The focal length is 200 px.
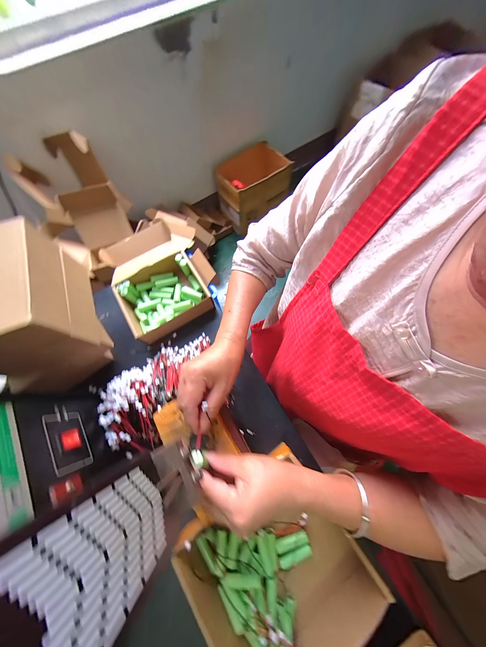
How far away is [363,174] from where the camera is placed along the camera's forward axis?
0.171 metres

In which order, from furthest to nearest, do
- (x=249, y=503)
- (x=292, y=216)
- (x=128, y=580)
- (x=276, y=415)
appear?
(x=276, y=415), (x=292, y=216), (x=249, y=503), (x=128, y=580)

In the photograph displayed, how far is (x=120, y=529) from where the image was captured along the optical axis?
0.114 meters

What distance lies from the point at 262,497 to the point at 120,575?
0.143 metres

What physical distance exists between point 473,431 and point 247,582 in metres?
0.338

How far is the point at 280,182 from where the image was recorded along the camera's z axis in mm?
1189

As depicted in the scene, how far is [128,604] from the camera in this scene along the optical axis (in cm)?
9.7

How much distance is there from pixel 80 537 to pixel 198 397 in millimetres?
149

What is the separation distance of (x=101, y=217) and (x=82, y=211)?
0.064 meters

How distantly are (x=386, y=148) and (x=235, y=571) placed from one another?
20.43 inches

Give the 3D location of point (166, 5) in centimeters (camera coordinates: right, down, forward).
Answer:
(-27.5, -114.8, 73.6)

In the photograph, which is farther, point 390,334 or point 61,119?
point 61,119

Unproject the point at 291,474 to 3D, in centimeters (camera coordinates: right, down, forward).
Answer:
(5.4, 17.0, 23.0)

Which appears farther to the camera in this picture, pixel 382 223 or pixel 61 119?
pixel 61 119

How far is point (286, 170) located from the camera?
1152 mm

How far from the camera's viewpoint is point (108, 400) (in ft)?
1.064

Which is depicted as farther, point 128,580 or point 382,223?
point 382,223

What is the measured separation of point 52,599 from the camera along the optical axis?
2.96 inches

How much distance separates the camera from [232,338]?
0.939 feet

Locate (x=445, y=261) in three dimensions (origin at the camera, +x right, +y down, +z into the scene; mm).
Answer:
(141, -43, 143)

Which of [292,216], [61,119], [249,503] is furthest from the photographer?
[61,119]

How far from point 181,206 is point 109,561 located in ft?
4.947

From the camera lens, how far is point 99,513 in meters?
0.108
